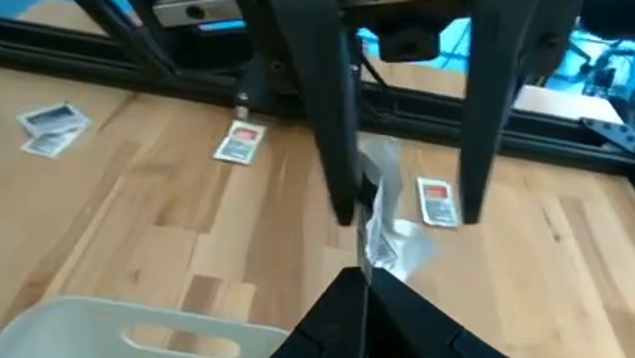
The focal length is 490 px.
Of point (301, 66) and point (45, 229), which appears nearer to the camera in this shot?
point (301, 66)

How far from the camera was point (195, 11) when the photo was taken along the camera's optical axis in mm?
169

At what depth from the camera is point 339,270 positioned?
0.361 m

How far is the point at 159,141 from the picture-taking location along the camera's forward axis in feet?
1.477

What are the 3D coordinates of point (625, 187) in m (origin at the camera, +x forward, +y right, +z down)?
(0.499, 0.322, 0.010)

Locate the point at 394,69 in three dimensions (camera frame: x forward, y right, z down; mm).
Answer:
(620, 98, -138)

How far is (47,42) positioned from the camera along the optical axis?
0.529 metres

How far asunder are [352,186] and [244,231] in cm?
27.2

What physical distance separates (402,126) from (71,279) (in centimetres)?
34.0

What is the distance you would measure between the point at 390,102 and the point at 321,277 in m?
0.256

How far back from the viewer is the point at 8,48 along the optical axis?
51.0 cm

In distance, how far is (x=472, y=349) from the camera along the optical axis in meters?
0.066

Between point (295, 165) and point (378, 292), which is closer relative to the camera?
point (378, 292)

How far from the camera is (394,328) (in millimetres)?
75

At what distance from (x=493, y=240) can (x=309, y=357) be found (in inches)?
14.92

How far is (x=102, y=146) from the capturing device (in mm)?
434

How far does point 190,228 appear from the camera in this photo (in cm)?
37.3

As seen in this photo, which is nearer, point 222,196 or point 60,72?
point 222,196

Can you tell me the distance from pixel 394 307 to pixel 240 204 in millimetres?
329

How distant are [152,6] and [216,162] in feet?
0.912

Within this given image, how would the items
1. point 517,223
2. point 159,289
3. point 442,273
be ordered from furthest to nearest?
point 517,223
point 442,273
point 159,289

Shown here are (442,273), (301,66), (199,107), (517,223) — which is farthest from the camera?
(199,107)

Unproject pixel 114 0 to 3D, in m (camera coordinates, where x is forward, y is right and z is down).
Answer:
(0.474, -0.195, -0.171)
